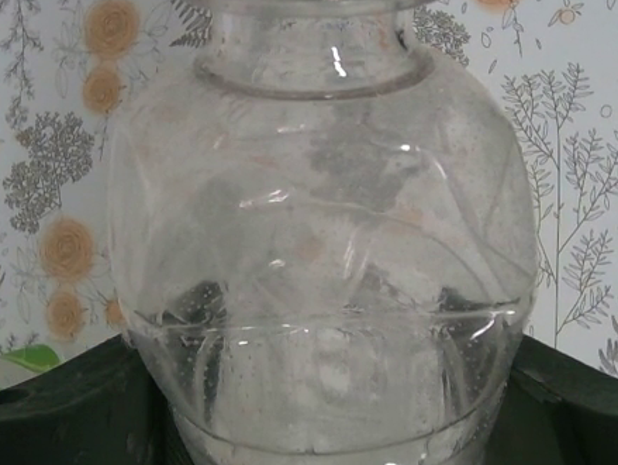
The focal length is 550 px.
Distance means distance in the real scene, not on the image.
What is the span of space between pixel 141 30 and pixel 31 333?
211mm

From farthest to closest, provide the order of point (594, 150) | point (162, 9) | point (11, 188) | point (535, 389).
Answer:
point (11, 188) > point (162, 9) > point (594, 150) > point (535, 389)

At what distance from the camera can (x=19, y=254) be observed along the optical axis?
14.65 inches

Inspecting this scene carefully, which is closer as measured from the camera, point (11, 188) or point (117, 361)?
point (117, 361)

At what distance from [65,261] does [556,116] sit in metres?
0.312

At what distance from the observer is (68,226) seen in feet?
1.193

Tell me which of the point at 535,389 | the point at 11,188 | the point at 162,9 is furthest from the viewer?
the point at 11,188

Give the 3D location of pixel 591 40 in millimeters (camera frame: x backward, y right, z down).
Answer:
(-288, 152, -103)

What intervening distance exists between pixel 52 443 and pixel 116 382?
19mm

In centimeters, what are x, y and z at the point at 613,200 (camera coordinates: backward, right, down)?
(-28.6, 16.1, -1.7)

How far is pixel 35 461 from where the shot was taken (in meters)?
0.062

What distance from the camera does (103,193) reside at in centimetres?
35.8

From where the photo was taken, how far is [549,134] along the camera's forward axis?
0.293 metres

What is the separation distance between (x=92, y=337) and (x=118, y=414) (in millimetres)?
299

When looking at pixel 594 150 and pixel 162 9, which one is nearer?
pixel 594 150

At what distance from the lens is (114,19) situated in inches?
14.03

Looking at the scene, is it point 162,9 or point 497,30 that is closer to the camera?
point 497,30

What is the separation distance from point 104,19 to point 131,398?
0.333 metres

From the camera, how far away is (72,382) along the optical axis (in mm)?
84

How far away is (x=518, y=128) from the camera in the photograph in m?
0.297

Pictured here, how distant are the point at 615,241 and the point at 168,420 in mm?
262

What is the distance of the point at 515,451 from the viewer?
0.289 ft

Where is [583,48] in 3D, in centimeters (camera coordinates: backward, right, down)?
(-28.9, 14.8, -9.9)
